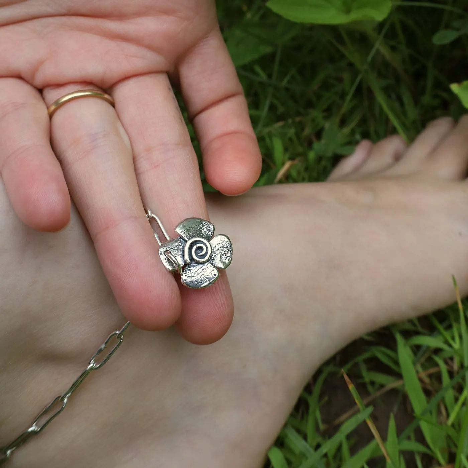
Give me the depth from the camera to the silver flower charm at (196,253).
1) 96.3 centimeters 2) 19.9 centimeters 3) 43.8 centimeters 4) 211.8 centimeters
2
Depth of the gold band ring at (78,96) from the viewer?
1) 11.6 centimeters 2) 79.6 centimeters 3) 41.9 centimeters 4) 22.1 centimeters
4
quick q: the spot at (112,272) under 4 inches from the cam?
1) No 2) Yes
1
